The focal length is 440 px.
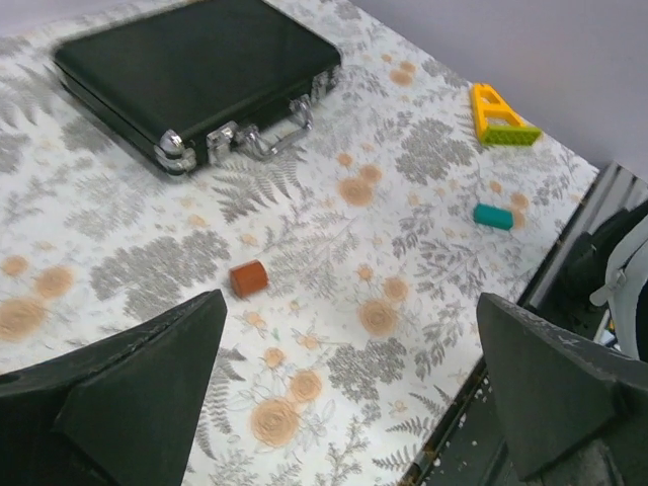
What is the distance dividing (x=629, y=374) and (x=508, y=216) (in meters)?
0.520

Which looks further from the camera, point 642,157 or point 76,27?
point 642,157

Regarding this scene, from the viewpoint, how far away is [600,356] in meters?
0.086

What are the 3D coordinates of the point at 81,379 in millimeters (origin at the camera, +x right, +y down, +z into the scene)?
(-41, 23, 77)

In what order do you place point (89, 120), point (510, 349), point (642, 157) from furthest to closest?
point (642, 157)
point (89, 120)
point (510, 349)

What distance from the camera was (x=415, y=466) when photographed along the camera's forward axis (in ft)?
1.237

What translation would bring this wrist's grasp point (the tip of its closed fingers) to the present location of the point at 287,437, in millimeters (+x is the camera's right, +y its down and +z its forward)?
(-40, 146, 222)

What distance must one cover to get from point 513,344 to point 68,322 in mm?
396

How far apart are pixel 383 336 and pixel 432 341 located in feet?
0.179

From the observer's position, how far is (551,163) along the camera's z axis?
2.179 ft

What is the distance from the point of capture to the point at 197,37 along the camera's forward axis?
55.4 centimetres

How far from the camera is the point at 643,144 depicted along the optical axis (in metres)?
0.653

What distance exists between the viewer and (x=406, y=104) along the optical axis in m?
0.673

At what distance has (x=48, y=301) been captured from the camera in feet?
1.319

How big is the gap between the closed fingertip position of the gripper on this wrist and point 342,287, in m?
0.318

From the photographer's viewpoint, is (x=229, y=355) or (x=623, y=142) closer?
(x=229, y=355)

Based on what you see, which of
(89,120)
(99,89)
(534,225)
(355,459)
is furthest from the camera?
(534,225)

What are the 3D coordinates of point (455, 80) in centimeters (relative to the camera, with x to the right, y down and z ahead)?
(22.9, -28.3, 74.3)

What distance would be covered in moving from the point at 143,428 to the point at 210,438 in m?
0.297

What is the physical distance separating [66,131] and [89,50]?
0.309 ft

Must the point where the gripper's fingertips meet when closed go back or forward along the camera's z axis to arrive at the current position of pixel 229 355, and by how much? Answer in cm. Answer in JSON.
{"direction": "forward", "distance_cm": 25.4}

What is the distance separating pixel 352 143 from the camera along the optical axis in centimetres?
60.0

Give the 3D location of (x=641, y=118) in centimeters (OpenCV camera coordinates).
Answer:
(49.3, -19.3, 63.7)

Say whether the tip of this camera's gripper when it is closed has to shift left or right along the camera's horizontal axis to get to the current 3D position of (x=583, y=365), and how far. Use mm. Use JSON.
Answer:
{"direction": "right", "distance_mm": 42}

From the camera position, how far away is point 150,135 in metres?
0.462

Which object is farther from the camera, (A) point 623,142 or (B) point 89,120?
(A) point 623,142

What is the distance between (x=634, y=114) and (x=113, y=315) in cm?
75.9
